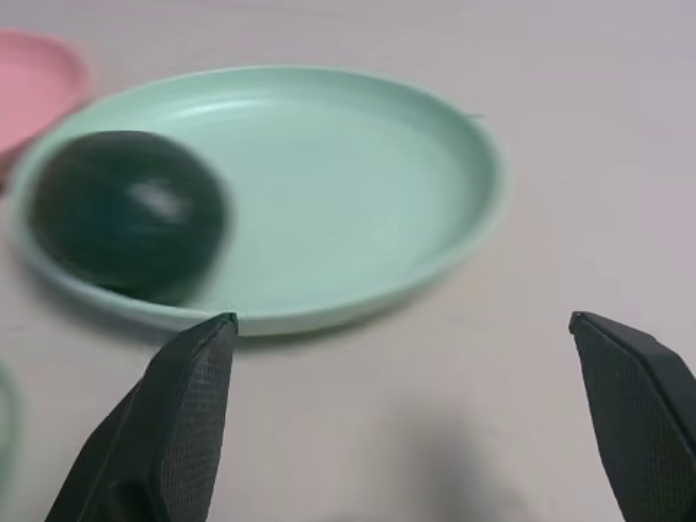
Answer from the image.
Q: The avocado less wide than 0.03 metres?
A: no
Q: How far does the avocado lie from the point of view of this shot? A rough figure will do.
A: Roughly 0.16 metres.
